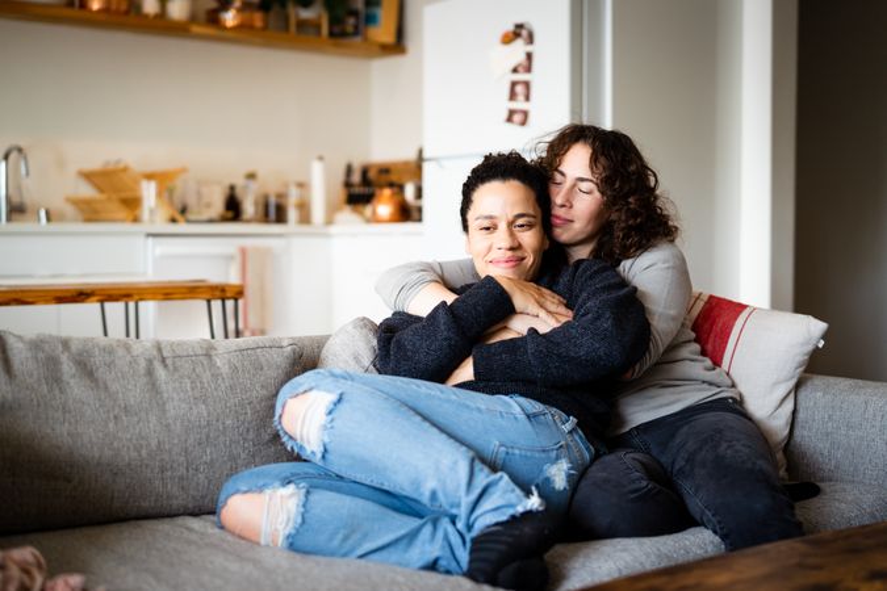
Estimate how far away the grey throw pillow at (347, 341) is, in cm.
223.4
